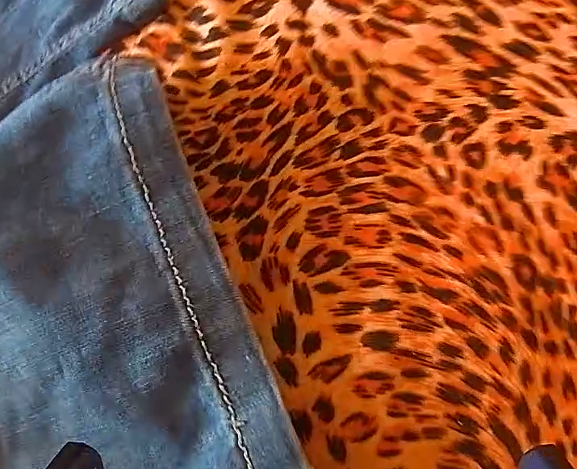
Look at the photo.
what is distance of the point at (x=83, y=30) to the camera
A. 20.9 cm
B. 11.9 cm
A
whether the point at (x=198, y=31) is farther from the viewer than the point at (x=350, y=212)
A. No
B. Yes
B
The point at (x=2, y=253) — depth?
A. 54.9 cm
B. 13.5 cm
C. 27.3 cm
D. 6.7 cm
B
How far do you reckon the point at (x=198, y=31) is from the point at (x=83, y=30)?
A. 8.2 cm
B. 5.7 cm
B
